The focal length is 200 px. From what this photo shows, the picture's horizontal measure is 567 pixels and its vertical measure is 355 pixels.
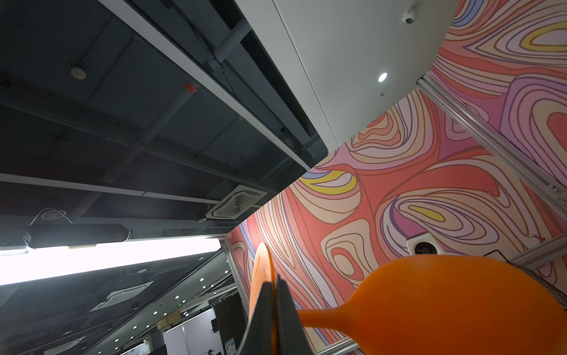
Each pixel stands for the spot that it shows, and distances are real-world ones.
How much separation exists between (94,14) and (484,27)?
7.730 ft

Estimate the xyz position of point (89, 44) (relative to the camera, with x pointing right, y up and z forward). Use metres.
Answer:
(-1.659, 1.061, 1.591)

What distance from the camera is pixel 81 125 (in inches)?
61.94

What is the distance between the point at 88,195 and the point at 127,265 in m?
2.09

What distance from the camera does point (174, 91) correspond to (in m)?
2.21

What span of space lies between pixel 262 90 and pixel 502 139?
2314 mm

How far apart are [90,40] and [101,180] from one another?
1155 mm

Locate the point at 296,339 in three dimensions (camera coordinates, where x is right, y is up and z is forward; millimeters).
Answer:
(4, -46, 61)

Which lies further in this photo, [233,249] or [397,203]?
[233,249]

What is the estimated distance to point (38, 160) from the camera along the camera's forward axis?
1941mm

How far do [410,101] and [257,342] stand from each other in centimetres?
91.1

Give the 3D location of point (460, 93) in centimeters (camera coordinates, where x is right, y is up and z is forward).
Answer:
(56.0, 24.9, 67.4)

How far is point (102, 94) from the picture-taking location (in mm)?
1920

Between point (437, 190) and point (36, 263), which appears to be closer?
point (36, 263)

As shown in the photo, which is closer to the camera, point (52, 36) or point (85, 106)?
point (52, 36)

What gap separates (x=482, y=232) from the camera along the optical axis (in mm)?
638

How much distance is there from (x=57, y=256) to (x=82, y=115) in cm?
243.8

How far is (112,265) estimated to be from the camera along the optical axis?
497 mm

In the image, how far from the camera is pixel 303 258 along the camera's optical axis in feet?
2.70

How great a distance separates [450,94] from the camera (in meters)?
0.71

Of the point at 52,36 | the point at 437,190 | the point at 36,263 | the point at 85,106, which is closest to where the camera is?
the point at 36,263

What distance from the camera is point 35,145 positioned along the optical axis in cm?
183.0

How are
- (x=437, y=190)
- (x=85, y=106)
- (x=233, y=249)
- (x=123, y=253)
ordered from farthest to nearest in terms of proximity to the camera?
(x=85, y=106)
(x=233, y=249)
(x=437, y=190)
(x=123, y=253)
